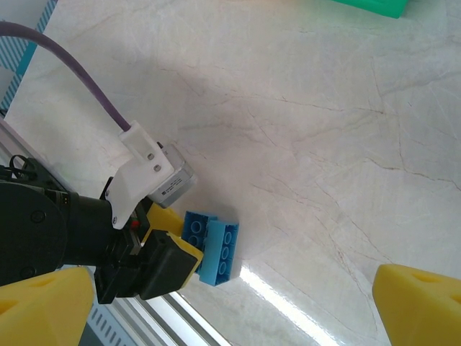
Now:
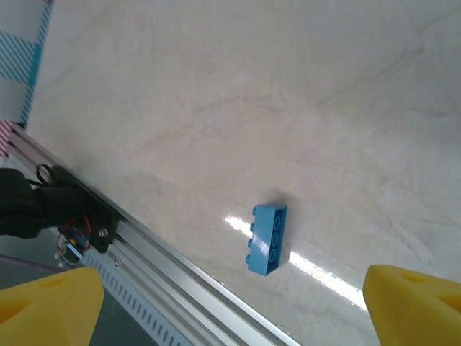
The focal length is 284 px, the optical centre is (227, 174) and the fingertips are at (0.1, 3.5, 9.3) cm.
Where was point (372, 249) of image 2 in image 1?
[323, 277]
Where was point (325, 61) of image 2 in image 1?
[304, 106]
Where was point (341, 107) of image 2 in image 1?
[312, 147]
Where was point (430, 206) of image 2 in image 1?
[376, 246]
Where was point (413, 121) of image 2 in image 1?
[371, 170]
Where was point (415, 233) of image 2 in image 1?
[361, 268]
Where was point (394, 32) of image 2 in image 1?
[363, 92]
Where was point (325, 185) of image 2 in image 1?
[289, 215]
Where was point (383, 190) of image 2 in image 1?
[338, 226]
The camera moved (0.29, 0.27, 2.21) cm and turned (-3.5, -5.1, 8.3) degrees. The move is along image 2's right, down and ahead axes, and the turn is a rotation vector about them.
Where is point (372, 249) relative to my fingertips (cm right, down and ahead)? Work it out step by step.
Match in image 1: (323, 277)
Lens distortion: small
Corrected for the turn = (323, 277) rotated by (3.5, 5.1, -8.3) degrees = (363, 244)
Disparity in x = 363 - 372 = -9 px, too small to triangulate
Estimated depth ≈ 24.1 cm
Right of the camera = (x - centre x) * depth / focal length = (372 - 227) * 24.1 / 284 = 12.3 cm
Down from the camera = (y - centre y) * depth / focal length = (249 - 174) * 24.1 / 284 = 6.4 cm
From the fingertips = (right, down, depth) - fingertips = (12.3, 6.4, 24.1) - (0.1, 3.5, 9.3) = (12.2, 2.9, 14.8) cm
Between the fingers? no
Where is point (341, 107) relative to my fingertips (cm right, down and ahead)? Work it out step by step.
Match in image 1: (312, 147)
Lens distortion: small
Corrected for the turn = (312, 147) rotated by (3.5, 5.1, -8.3) degrees = (335, 114)
Disparity in y = 114 - 107 = 7 px, too small to triangulate
Estimated depth ≈ 25.7 cm
Right of the camera = (x - centre x) * depth / focal length = (341 - 227) * 25.7 / 284 = 10.3 cm
Down from the camera = (y - centre y) * depth / focal length = (107 - 174) * 25.7 / 284 = -6.1 cm
From the fingertips = (right, down, depth) - fingertips = (10.3, -6.1, 25.7) - (0.1, 3.5, 9.3) = (10.2, -9.6, 16.4) cm
Between the fingers? no
